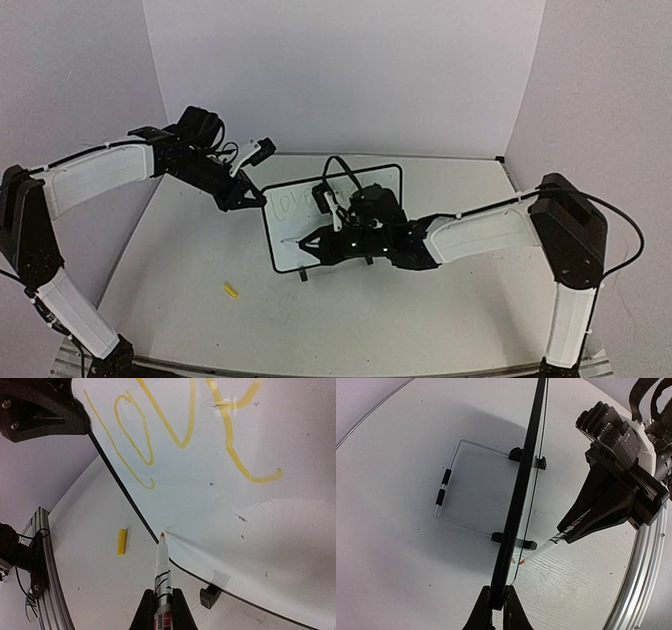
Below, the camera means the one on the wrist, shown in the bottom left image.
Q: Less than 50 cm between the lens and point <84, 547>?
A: Yep.
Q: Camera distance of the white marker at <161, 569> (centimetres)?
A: 10.5 cm.
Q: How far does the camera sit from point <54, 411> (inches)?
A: 3.2 in.
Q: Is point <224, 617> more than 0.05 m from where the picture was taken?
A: Yep.
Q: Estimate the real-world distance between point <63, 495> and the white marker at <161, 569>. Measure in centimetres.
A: 53.2 cm.
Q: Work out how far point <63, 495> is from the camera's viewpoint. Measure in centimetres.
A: 52.3 cm.
